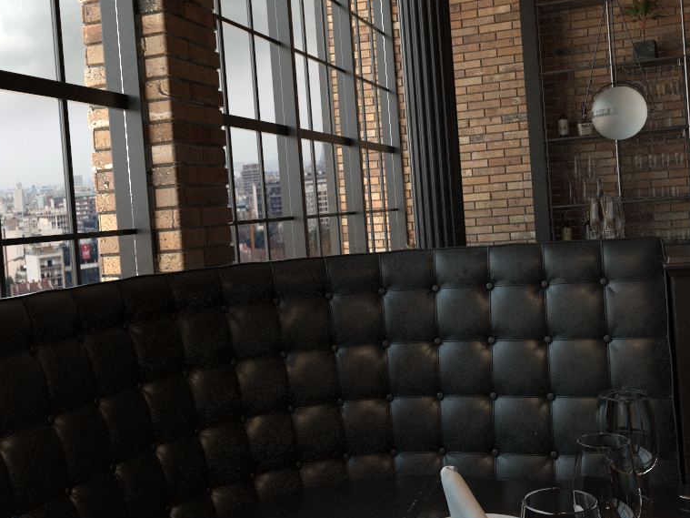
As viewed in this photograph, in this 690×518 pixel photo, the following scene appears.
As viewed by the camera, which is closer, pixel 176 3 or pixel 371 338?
pixel 371 338

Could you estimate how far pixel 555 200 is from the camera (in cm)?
724

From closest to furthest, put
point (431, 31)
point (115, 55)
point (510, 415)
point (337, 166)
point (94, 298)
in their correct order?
point (94, 298) < point (510, 415) < point (431, 31) < point (115, 55) < point (337, 166)

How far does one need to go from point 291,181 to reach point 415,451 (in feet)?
8.61

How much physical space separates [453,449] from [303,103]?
10.4 feet

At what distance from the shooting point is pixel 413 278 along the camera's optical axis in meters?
2.69

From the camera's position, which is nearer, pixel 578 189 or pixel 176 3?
pixel 176 3

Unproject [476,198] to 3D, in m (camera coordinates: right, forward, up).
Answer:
(1.15, 7.05, 0.53)

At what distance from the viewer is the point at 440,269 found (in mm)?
2672

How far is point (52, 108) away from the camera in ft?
9.49

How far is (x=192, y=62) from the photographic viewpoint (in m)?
3.49

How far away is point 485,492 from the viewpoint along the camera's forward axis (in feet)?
5.50

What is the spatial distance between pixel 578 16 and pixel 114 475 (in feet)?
20.4

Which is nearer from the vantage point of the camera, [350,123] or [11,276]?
[11,276]

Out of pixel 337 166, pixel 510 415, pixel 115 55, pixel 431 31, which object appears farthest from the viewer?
pixel 337 166

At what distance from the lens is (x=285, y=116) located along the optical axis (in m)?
4.92

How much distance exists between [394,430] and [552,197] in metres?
5.04

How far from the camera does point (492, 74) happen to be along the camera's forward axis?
6943 mm

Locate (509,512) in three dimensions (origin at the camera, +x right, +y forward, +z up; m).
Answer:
(0.31, 1.56, -0.48)

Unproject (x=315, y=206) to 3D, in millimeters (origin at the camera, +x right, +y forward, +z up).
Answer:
(-194, 5364, 352)

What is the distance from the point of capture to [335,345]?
2.68 metres

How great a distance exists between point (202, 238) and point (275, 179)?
1.36 meters

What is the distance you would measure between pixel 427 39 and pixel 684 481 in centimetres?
177
